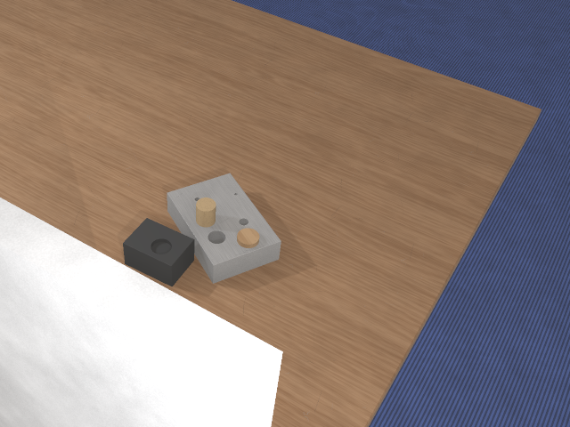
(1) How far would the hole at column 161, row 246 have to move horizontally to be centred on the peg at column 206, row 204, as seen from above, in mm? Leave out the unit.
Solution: 88
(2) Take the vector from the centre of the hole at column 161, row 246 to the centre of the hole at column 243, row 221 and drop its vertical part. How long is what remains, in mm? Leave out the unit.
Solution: 135
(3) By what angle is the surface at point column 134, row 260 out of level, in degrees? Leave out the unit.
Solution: 90
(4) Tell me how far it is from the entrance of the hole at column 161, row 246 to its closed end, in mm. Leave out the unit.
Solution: 7
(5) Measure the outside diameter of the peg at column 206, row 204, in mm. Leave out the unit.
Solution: 30
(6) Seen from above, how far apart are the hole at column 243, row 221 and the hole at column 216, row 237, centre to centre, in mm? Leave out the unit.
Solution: 52
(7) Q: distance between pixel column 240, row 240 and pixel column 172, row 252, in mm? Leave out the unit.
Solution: 100
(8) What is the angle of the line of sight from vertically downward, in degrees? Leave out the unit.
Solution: 45
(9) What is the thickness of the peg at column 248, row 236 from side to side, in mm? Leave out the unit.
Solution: 33
